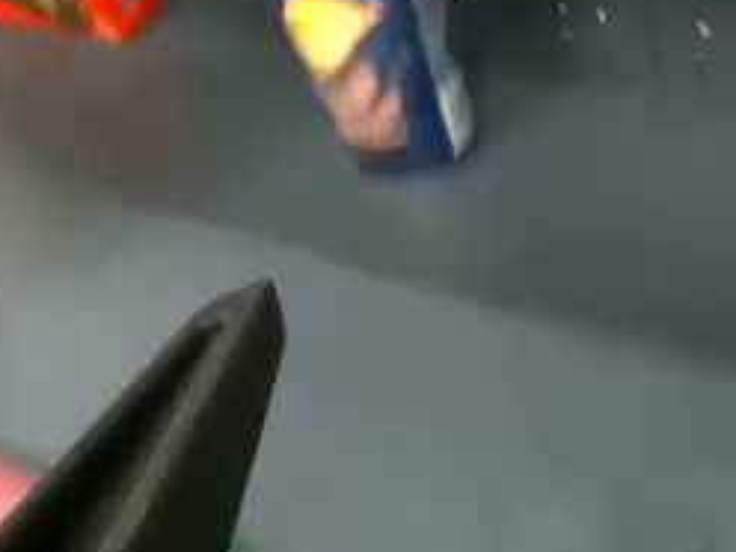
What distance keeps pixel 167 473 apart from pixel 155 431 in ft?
0.034

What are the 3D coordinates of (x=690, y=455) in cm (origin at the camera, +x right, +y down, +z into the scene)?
(12.0, 6.7, 34.9)

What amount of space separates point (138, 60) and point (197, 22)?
4.2cm

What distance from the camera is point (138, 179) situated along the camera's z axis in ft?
1.774

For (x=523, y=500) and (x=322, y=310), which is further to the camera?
(x=322, y=310)

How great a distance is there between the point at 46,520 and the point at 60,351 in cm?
39.7

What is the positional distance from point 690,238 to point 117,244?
0.275m

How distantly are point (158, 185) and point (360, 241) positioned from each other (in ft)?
0.404

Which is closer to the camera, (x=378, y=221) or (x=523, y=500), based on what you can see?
(x=523, y=500)

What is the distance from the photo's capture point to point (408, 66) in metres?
0.429

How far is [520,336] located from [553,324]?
0.015m

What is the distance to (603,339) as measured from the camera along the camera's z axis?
15.51 inches

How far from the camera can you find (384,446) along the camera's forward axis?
1.287 feet

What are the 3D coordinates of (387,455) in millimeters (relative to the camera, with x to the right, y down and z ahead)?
(8, 71, 389)

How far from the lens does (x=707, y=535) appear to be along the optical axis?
12.88 inches

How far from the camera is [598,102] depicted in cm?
48.7

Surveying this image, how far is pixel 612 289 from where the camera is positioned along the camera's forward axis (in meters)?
0.409

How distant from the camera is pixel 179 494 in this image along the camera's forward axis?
9.7cm

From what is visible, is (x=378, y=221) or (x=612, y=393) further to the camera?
(x=378, y=221)

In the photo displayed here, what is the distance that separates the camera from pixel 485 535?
0.354 metres

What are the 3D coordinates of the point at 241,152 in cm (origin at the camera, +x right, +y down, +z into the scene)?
(-6.1, -6.2, 53.3)
